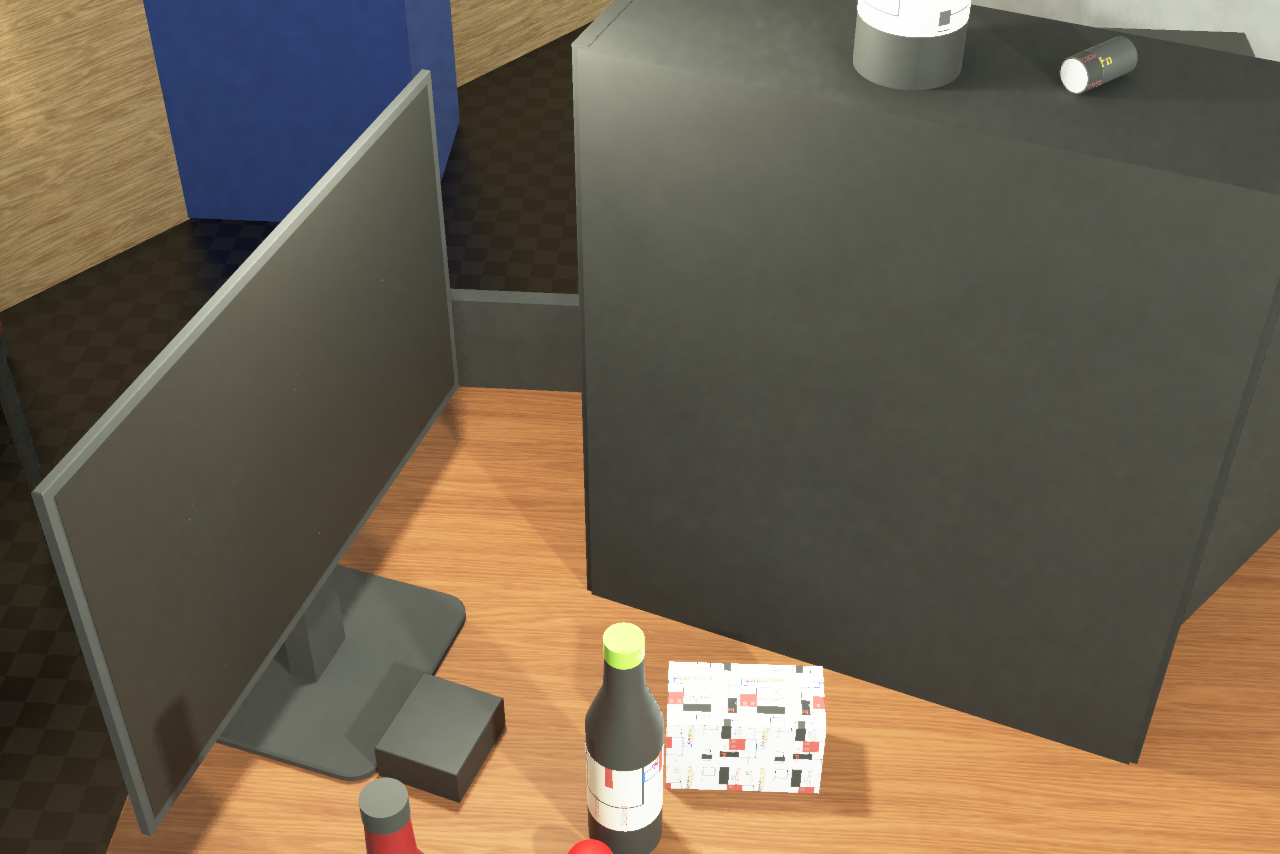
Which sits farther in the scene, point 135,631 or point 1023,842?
point 1023,842

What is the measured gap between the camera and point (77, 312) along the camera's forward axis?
3.300 m

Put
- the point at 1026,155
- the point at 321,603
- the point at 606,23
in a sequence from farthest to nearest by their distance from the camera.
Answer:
1. the point at 321,603
2. the point at 606,23
3. the point at 1026,155

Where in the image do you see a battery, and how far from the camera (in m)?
[1098,65], 1.121 m

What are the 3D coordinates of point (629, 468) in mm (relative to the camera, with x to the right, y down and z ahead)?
(-9, 36, 1426)

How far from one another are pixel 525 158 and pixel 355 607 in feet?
7.710

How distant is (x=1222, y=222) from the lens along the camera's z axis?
1.065 m

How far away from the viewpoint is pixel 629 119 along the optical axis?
1.203 meters

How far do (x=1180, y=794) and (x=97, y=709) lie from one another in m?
1.727

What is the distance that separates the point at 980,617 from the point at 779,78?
48.9cm

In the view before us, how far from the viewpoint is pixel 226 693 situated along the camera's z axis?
127.1 centimetres

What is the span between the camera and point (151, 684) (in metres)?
1.158

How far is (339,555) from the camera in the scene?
141.8 cm

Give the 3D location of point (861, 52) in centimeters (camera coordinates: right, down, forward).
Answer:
(15.3, -25.9, 114.5)

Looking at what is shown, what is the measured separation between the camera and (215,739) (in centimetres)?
127.1

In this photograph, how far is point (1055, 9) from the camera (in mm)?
3808

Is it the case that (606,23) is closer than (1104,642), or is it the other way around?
(606,23)

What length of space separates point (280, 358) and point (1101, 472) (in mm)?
615
